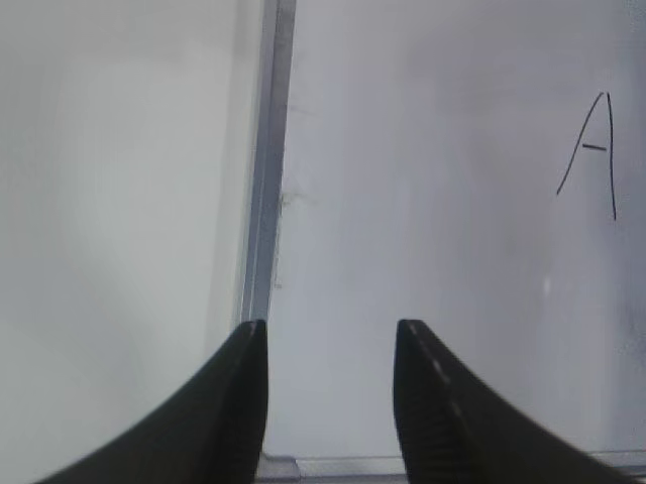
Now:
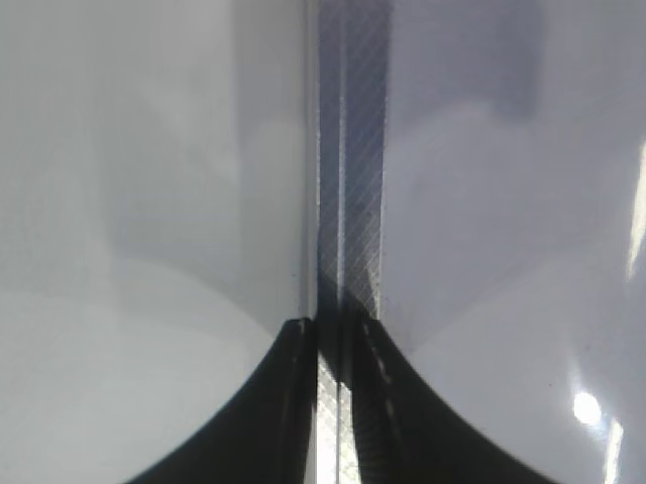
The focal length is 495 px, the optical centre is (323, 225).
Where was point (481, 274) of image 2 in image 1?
[318, 44]
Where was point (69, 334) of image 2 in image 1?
[122, 30]
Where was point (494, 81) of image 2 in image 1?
out of view
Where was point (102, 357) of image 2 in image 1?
[135, 45]
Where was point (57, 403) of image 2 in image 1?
[109, 63]
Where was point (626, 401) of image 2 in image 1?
[393, 127]
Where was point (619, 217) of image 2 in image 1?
[380, 31]
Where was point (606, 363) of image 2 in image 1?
[380, 103]
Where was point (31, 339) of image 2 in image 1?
[105, 28]
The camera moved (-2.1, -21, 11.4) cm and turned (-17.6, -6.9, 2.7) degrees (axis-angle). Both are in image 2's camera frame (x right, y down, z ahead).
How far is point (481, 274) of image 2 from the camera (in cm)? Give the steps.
Match in image 1: (318, 44)
Lens distortion: small
Corrected for the turn = (318, 44) rotated by (17.6, 6.9, -2.7) degrees = (369, -160)
Disparity in y = -160 - 274 = -434 px
Pixels from centre = -160 - 225 = -385 px
Depth = (focal length * move down - pixels from centre * move ahead) / disparity = (495 * (-21) - (-385) * 11.4) / (-434) = (-10395 - (-4389)) / (-434) = -6006 / (-434) = 13.8 cm
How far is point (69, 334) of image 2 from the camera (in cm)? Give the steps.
Match in image 1: (122, 30)
Lens distortion: small
Corrected for the turn = (122, 30) rotated by (17.6, 6.9, -2.7) degrees = (144, -151)
Disparity in y = -151 - 334 = -485 px
Pixels from centre = -151 - 225 = -376 px
Depth = (focal length * move down - pixels from centre * move ahead) / disparity = (495 * (-21) - (-376) * 11.4) / (-485) = (-10395 - (-4286.4)) / (-485) = -6108.6 / (-485) = 12.6 cm
